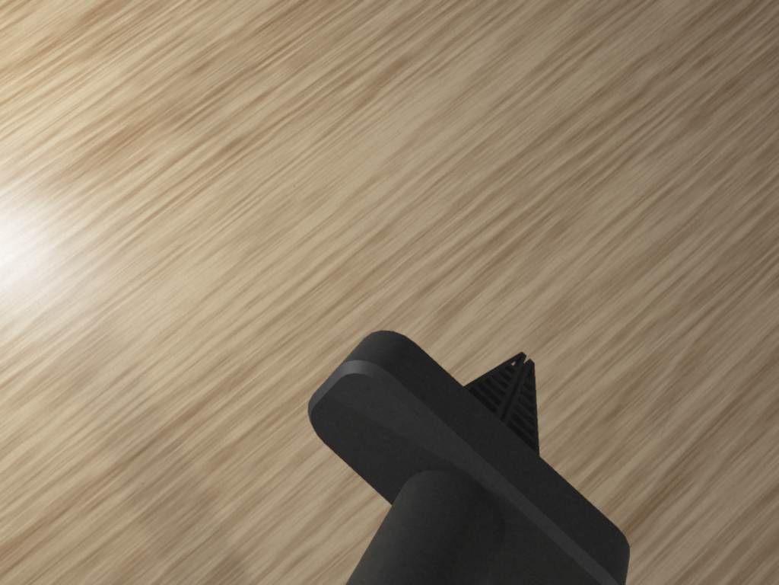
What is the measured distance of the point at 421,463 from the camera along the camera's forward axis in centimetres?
24.5

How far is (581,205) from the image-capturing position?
0.552 metres

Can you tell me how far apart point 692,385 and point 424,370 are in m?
0.352

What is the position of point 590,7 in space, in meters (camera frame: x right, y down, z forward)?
(0.186, -0.263, 0.600)

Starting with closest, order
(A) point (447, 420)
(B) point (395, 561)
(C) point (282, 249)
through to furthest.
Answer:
(B) point (395, 561), (A) point (447, 420), (C) point (282, 249)

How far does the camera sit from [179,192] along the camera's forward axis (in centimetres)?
55.6

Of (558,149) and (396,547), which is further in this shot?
(558,149)

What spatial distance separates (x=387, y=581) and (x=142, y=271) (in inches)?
16.22

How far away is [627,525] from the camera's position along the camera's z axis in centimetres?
48.9

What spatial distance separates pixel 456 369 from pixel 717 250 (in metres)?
0.242

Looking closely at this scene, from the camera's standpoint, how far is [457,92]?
22.78 inches

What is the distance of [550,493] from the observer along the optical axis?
0.244 meters

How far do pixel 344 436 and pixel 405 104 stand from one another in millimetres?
391

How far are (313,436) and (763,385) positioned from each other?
357mm

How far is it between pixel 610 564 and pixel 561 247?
1.113 ft

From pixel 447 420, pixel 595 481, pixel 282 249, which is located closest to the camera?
pixel 447 420

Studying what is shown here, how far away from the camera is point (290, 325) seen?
1.730 feet

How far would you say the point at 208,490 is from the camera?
0.496 m

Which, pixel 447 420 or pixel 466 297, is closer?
pixel 447 420

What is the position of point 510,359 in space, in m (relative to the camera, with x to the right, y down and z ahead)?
(0.061, 0.034, 0.324)

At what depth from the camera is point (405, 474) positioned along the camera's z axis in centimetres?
25.2

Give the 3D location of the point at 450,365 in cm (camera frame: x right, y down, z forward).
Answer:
(4.9, 5.8, 51.9)

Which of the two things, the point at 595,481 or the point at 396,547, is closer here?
the point at 396,547
